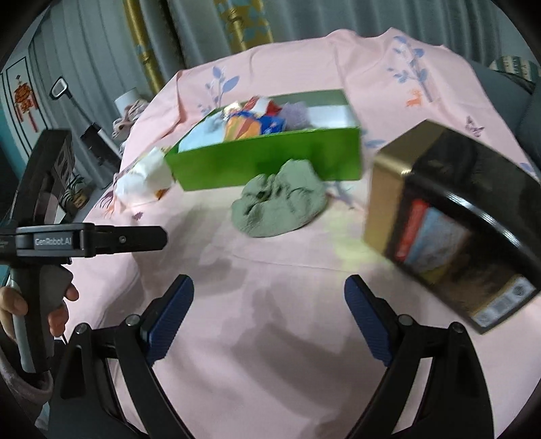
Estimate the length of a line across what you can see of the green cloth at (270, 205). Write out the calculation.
Real size ≈ 9.9 cm
Opposite edges: (233, 224), (320, 180)
Size in the image = √((320 − 233)² + (224 − 180)²) = 97 px
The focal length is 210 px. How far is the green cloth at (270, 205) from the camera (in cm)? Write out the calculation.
Depth = focal length × real size ÷ size in the image = 210 × 9.9 ÷ 97 = 21.4 cm
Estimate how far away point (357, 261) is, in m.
0.165
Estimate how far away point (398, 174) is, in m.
0.104
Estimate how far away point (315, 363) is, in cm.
11.7
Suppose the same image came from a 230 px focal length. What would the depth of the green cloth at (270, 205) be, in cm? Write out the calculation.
Depth = focal length × real size ÷ size in the image = 230 × 9.9 ÷ 97 = 23.5 cm
